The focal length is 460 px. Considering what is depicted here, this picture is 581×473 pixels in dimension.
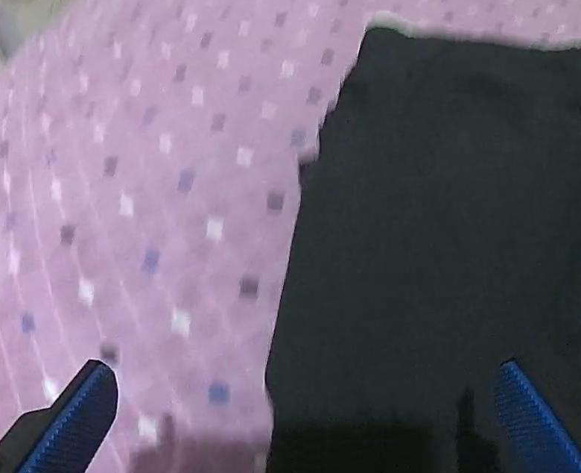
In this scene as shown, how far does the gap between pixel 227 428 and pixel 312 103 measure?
204mm

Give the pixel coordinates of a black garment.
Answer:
[564, 268]

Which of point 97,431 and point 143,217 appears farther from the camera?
point 143,217

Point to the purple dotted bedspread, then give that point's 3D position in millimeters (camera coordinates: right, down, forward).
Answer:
(125, 223), at (-84, -7, 225)

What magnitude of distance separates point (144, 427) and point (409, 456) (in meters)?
0.102

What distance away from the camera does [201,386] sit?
0.174 m

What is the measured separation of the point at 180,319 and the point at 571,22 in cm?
47.1

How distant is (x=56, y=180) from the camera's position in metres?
0.246

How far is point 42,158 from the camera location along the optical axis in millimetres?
260

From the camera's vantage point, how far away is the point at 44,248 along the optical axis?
0.216 metres

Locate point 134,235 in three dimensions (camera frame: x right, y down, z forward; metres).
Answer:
(-0.077, -0.001, 0.220)

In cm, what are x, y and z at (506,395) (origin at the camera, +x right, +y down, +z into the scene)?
(5.3, 3.9, 10.0)

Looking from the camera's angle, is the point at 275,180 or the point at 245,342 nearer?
the point at 245,342

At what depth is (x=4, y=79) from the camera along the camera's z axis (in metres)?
0.336

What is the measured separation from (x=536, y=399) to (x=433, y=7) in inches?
15.68

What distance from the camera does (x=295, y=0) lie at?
0.386 meters

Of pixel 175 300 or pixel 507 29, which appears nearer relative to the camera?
pixel 175 300

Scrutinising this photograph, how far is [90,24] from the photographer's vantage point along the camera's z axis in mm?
382

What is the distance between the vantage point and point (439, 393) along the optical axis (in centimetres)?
12.7
